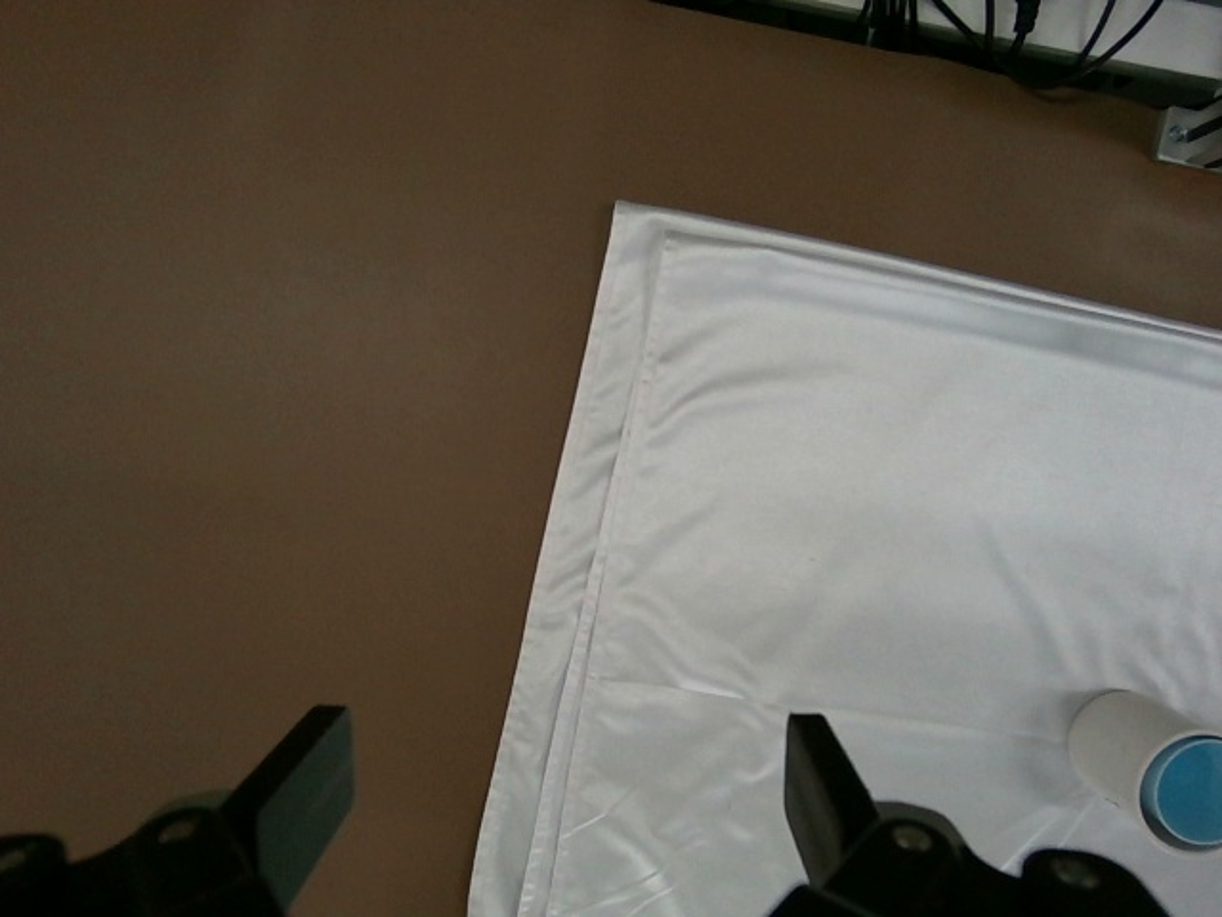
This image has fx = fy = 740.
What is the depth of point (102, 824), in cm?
59.3
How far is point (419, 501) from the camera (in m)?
0.581
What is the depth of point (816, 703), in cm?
59.5
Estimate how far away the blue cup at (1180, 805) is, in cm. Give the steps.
Real size ≈ 7.8 cm
Edge pixels: (1180, 740), (1180, 849)
Size in pixels = 849 − 740 = 109 px
Distance from the camera = focal length × real size ÷ size in pixels = 740 × 7.8 ÷ 109 = 53.0 cm
